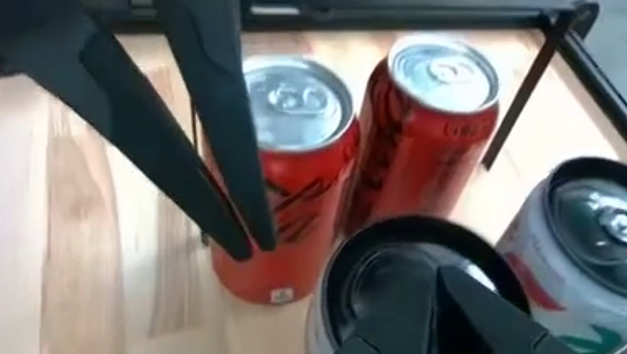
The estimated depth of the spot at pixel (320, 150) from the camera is 8.1 in.
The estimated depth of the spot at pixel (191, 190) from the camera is 4.4 in.
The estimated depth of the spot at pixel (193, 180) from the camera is 4.4 in.
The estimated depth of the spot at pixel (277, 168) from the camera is 8.0 in.
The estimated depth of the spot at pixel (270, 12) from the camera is 19.9 in.
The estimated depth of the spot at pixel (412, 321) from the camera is 3.0 in.
